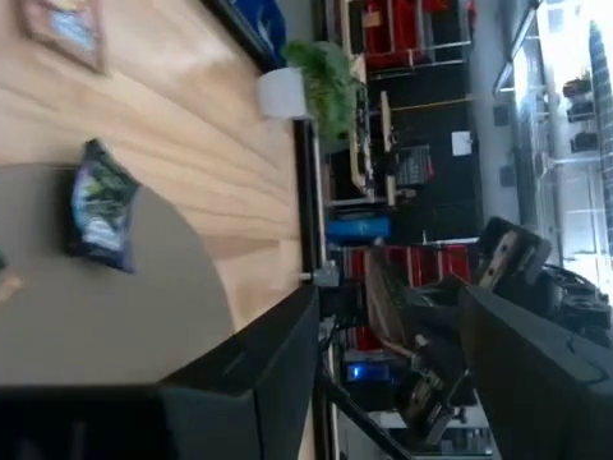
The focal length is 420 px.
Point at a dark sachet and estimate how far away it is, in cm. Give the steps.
Location: (104, 189)
Edge pixels: (99, 262), (107, 151)
Size in the image = √((107 - 99)² + (262 - 151)²) = 111 px
True size ≈ 7.2 cm
Distance = focal length · true size / size in the image = 420 · 7.2 / 111 = 27.2 cm
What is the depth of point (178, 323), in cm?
34.8
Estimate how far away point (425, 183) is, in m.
4.68
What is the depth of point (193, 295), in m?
0.38
